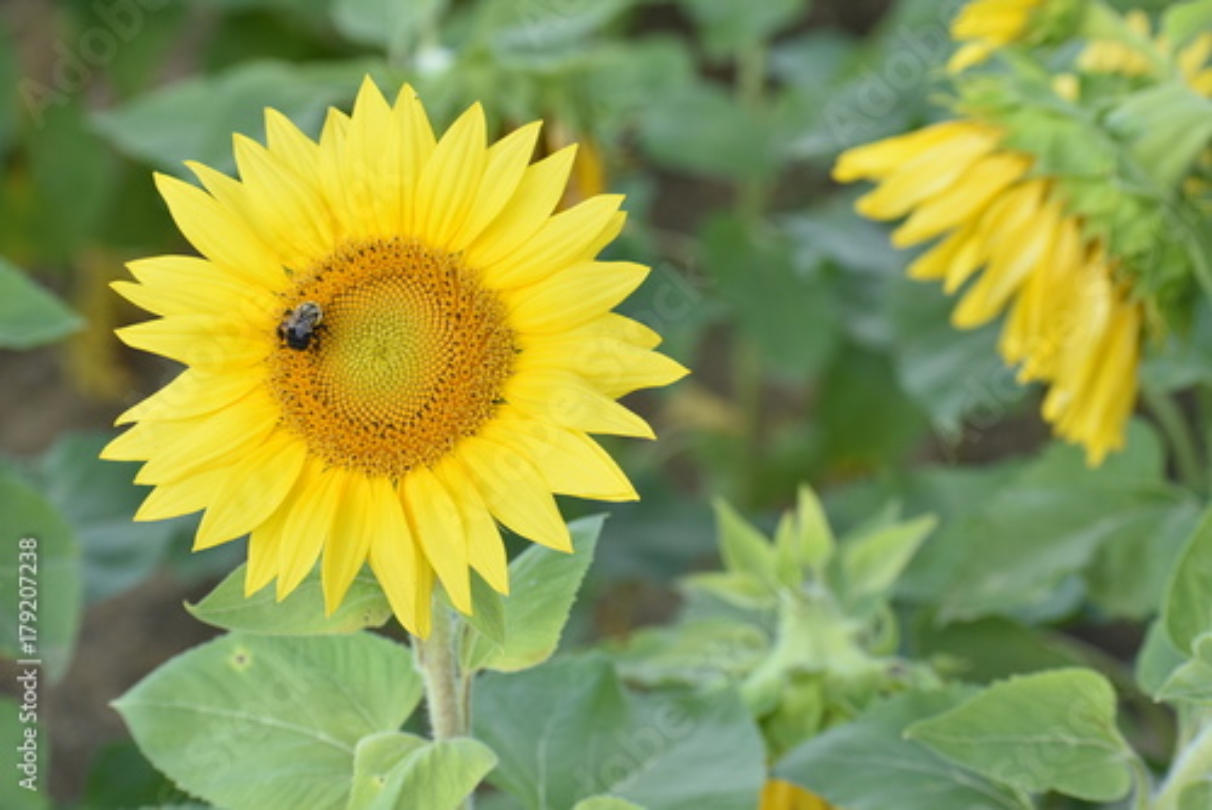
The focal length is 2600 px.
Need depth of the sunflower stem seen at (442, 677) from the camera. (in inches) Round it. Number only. 27
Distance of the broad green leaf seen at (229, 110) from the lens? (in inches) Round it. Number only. 43
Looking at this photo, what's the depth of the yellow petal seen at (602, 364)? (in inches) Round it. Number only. 25
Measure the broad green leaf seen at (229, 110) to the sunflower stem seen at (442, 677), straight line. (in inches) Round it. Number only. 18
